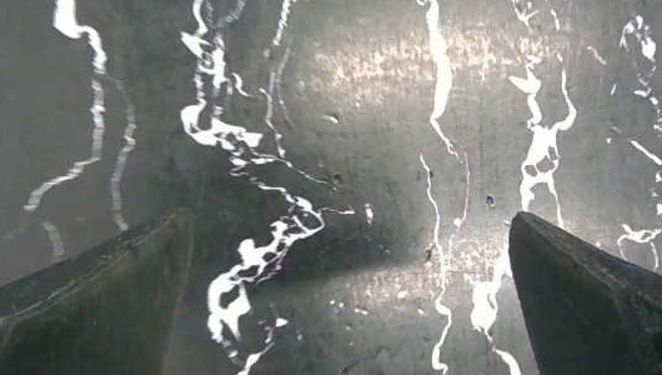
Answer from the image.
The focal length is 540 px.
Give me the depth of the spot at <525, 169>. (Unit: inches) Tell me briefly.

From where the picture was taken, the spot at <525, 169> is about 8.8 in away.

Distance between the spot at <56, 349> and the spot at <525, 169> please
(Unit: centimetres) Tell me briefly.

Measured in 3D, the distance from the spot at <56, 349> to the spot at <525, 169> is 18.7 cm.

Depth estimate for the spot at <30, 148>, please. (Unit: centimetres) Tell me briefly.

In this image, the depth of the spot at <30, 148> is roughly 21.0 cm.

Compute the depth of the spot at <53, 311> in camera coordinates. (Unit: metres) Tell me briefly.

Relative to the camera, the spot at <53, 311> sits at a depth of 0.087 m.

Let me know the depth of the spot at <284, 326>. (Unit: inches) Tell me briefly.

From the viewpoint of this photo, the spot at <284, 326> is 8.8 in away.

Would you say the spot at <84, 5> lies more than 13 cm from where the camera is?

yes

